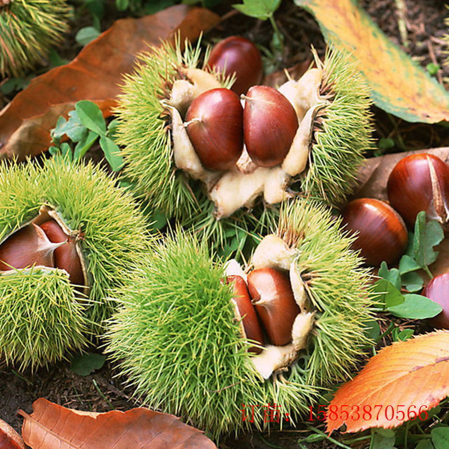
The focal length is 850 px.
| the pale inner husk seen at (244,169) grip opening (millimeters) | 54 |
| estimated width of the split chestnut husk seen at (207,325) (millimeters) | 88 |
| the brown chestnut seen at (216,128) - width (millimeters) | 21 |
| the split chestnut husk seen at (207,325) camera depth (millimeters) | 276 |
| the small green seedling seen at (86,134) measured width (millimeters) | 29 |
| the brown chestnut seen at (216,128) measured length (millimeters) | 30 |
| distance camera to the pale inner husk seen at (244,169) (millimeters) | 335 |
